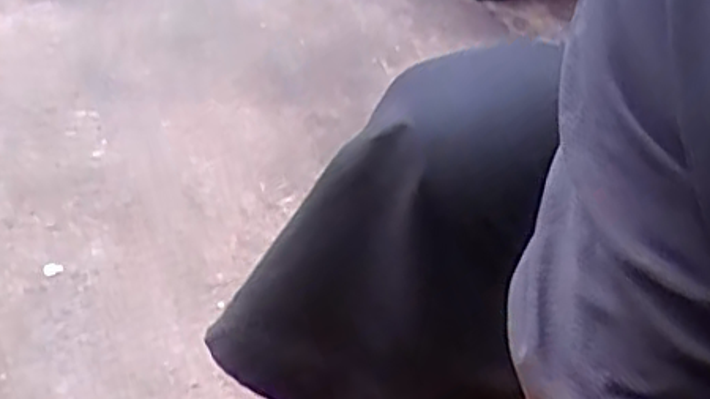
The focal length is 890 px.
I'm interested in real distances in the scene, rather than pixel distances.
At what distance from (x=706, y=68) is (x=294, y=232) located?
6.94 inches

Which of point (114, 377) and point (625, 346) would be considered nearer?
point (625, 346)

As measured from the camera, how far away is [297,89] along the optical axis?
1.046 m

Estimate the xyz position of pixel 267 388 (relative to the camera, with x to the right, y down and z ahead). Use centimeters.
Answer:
(-3.8, 8.1, 38.1)

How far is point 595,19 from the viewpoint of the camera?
0.810ft

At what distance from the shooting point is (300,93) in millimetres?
1044

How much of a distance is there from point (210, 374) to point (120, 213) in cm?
20.9

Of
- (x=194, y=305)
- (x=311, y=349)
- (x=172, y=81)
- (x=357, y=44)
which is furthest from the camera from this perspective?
(x=357, y=44)

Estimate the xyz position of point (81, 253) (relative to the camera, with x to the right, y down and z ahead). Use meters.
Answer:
(-0.252, 0.050, 0.801)

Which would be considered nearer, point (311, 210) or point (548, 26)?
point (311, 210)

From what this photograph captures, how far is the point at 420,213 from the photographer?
0.327m

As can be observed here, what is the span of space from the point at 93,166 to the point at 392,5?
1.753ft

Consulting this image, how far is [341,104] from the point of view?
1.046 metres

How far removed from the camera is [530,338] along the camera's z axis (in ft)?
0.929

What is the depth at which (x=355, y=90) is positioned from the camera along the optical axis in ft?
3.541

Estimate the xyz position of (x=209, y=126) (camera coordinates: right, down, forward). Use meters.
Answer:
(-0.158, -0.079, 0.954)

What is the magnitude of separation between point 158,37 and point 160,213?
0.266 m

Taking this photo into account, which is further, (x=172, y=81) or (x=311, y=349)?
(x=172, y=81)

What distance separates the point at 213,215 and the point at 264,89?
211 mm

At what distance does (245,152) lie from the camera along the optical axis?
0.946m

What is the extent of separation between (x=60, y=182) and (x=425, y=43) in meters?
0.534

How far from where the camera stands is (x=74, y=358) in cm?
72.0

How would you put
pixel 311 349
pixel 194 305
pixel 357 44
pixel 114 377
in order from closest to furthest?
pixel 311 349
pixel 114 377
pixel 194 305
pixel 357 44
